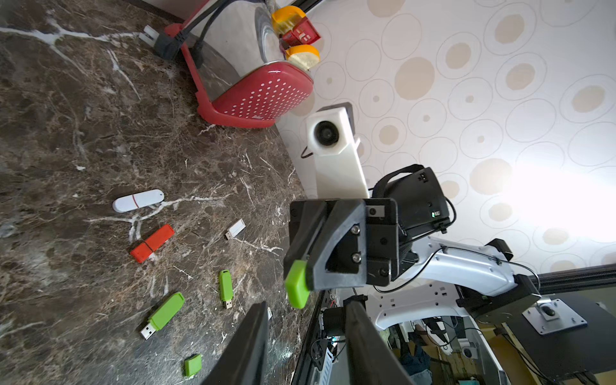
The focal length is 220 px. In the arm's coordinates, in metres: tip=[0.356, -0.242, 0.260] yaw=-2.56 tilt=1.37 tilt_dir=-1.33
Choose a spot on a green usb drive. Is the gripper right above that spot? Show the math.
Green usb drive: at (295, 287)
Where the gripper would land: (68, 354)
Offset right in the image ≈ 0.008 m
Offset up in the image ≈ 0.015 m
Image right, in the arm's axes = (cos(yaw), sin(yaw)) = (cos(-2.56), sin(-2.56)) = (-0.836, -0.549)
Image up, in the arm's axes = (-sin(yaw), cos(yaw)) = (0.549, -0.836)
Move = offset right · image right + offset up · image up = 0.008 · (-0.836, -0.549) + 0.015 · (0.549, -0.836) = (0.002, -0.017) m
Target = tip + move = (0.356, -0.242) + (0.002, -0.017) = (0.358, -0.259) m
Length of the move = √(0.002² + (-0.017)²) = 0.017 m
Lined up (within 0.02 m)? 0.017 < 0.02, so yes
